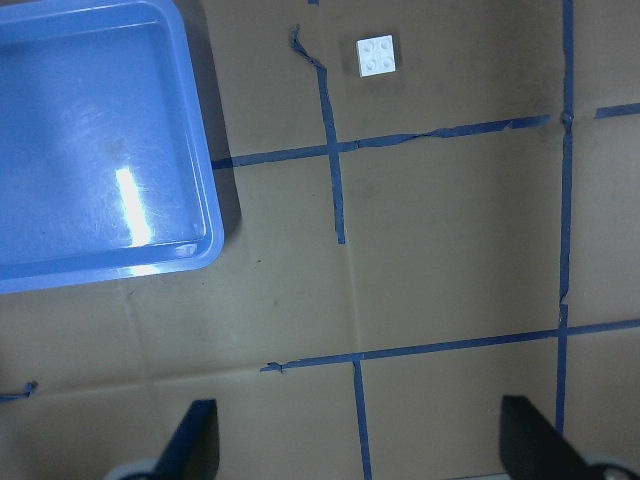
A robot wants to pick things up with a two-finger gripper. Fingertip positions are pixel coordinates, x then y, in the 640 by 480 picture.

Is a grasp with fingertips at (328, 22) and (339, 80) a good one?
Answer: No

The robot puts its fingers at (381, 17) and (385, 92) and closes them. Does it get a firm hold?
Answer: Yes

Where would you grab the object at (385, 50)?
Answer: [[346, 62], [402, 52]]

